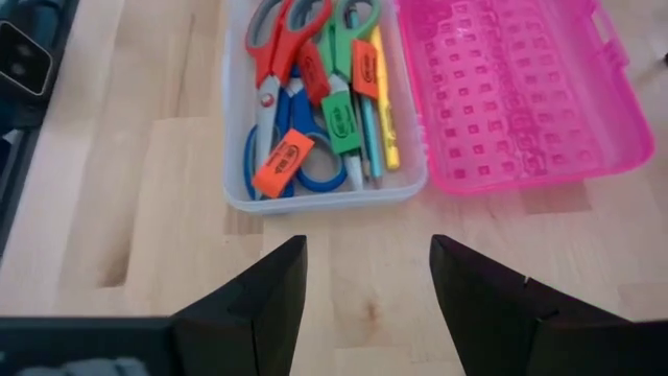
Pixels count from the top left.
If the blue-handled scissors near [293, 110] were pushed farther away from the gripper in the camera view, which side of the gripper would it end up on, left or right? left
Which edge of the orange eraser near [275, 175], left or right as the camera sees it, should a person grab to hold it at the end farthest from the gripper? left
